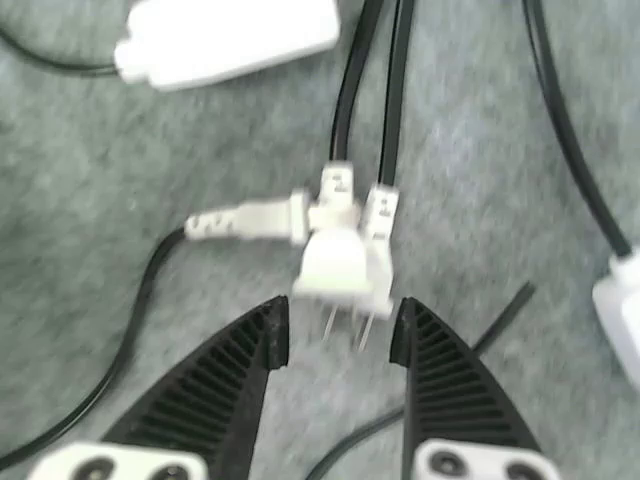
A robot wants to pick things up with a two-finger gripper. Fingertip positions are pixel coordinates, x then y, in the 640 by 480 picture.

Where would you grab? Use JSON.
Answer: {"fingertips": [[288, 315], [298, 125]]}

